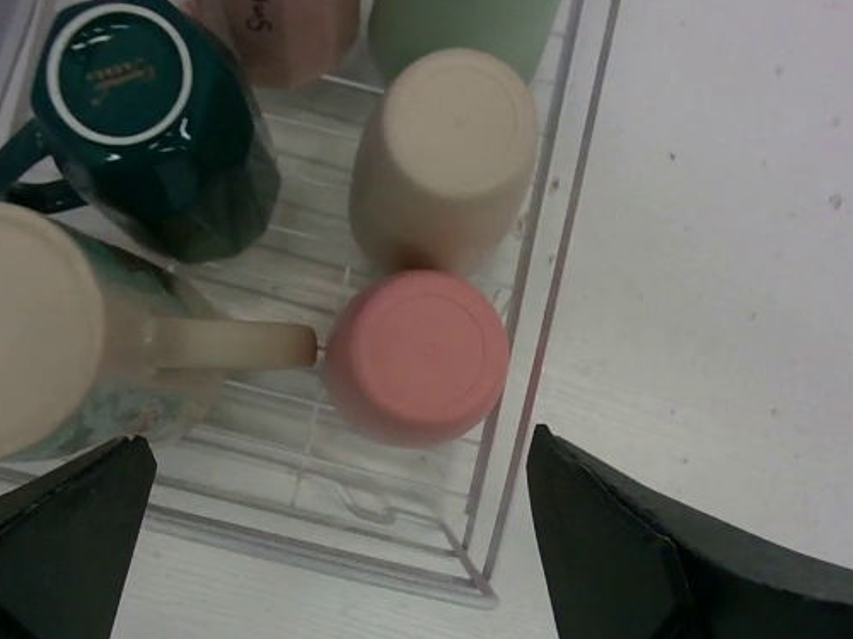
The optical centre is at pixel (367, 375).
Q1. State the position of the dark green mug relative to the fingertips of the gripper as x, y, z values in centimetres, with the camera axes being x forward, y right, z up.
A1. (6.2, -6.1, 10.4)

